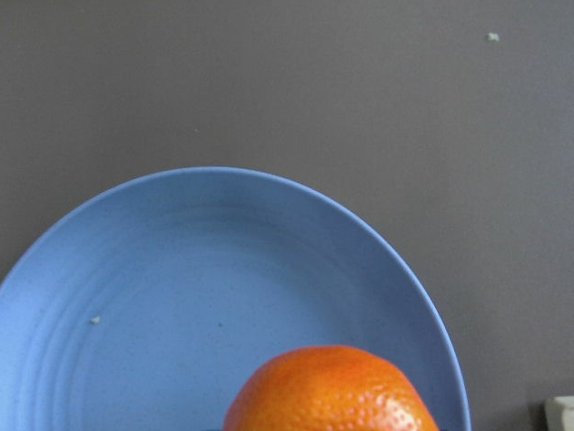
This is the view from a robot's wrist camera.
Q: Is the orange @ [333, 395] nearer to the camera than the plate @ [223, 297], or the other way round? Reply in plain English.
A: In this photo, of the plate @ [223, 297] and the orange @ [333, 395], the one closer to the camera is the orange.
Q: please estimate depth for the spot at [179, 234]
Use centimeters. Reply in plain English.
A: The depth of the spot at [179, 234] is 22 centimeters.
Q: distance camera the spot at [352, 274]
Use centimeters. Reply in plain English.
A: In camera coordinates, the spot at [352, 274] has a depth of 20 centimeters.
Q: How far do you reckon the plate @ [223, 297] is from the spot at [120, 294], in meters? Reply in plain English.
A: Straight-line distance, the plate @ [223, 297] to the spot at [120, 294]: 0.05 meters.
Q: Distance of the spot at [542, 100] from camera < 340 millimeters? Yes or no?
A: Yes
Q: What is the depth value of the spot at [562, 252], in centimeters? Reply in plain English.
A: The spot at [562, 252] is at a depth of 20 centimeters.
